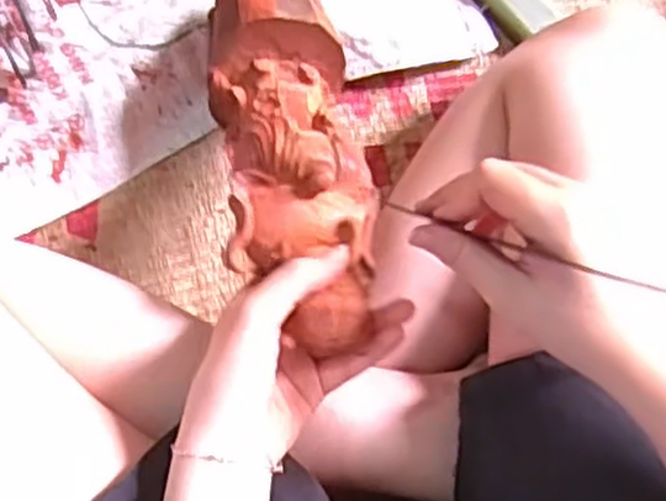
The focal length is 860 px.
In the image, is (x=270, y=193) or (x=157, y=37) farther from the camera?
(x=157, y=37)

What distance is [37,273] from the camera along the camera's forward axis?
449 millimetres

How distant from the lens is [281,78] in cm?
53.1

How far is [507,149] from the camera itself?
0.537 m

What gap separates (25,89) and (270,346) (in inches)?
11.36

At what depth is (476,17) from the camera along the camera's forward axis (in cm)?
64.0

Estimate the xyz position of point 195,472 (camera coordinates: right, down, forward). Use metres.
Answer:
(-0.062, 0.100, 0.376)

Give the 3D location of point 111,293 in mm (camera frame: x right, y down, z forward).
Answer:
(-121, 23, 461)

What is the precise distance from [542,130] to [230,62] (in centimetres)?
18.9

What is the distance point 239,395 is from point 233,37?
0.765ft

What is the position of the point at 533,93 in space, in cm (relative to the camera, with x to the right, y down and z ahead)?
(11.9, -9.2, 53.3)

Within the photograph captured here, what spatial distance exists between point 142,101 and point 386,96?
0.576 feet

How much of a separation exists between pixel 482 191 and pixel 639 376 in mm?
106

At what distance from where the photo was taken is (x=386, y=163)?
0.622 meters

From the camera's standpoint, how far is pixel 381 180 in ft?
2.038

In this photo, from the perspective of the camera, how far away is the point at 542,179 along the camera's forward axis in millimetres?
383

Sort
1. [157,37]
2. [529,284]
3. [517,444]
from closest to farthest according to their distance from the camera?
[529,284], [517,444], [157,37]

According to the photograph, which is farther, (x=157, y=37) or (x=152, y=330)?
(x=157, y=37)

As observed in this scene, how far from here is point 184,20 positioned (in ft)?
1.899

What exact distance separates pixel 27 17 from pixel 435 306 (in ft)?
1.092

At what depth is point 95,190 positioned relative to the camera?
1.895 feet

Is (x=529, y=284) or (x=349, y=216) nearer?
(x=529, y=284)

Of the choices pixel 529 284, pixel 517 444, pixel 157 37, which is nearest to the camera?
pixel 529 284
